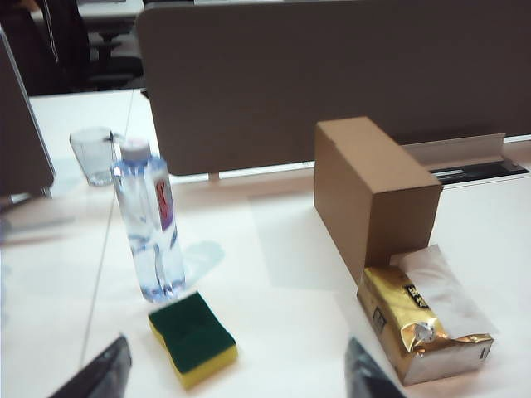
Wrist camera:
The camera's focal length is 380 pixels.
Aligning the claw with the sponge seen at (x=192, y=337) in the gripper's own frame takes 88 mm left and 279 mm down.
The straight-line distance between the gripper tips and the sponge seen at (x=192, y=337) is 383 mm.
